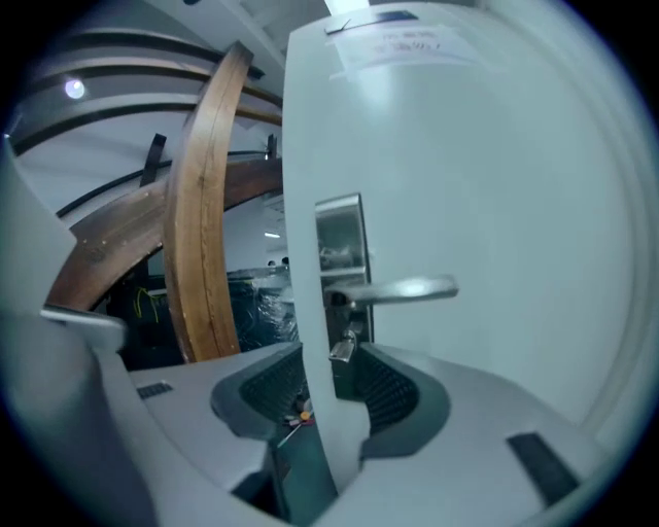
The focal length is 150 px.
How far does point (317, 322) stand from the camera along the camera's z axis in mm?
224

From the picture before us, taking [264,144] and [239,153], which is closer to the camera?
[239,153]

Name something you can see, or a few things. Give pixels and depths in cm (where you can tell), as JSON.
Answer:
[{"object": "handle", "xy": [402, 291], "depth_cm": 12.3}, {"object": "small metal key", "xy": [342, 347]}]

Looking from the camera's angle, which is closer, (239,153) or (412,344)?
(412,344)

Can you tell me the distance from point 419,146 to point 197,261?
0.523 metres

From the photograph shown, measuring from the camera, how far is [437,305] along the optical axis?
0.166m

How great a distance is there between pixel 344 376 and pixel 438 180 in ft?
0.990

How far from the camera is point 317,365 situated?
0.230 metres

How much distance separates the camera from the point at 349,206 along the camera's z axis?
0.638 ft

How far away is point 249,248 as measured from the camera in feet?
7.864

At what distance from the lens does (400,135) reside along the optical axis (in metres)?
0.167

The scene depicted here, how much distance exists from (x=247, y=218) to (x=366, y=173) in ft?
8.885

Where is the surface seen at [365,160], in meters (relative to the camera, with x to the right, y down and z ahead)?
(0.047, -0.144, 0.187)

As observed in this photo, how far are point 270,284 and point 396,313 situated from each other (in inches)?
29.59

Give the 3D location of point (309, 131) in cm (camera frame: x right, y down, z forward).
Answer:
(-3.6, -22.4, 21.2)

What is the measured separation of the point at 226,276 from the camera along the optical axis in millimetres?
420

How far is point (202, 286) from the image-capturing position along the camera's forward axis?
0.346 m

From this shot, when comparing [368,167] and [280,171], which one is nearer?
[368,167]
